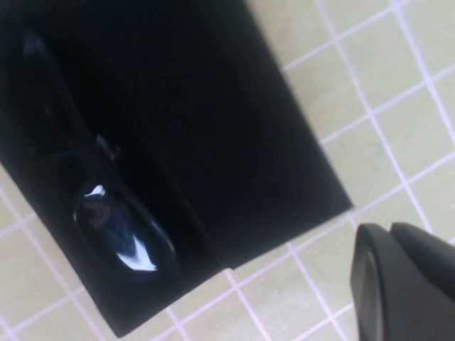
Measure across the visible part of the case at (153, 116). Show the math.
True size ≈ 12.7 cm
Edge pixels: (20, 191), (269, 51)
Size in the image = √((269 − 20)² + (191 − 51)²) = 286 px
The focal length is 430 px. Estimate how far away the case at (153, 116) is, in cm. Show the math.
Depth = focal length × true size / size in the image = 430 × 12.7 / 286 = 19.1 cm
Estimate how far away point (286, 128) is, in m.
0.20
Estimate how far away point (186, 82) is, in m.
0.18
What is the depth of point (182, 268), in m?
0.20
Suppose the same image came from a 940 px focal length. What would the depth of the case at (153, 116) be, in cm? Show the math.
Depth = focal length × true size / size in the image = 940 × 12.7 / 286 = 41.7 cm
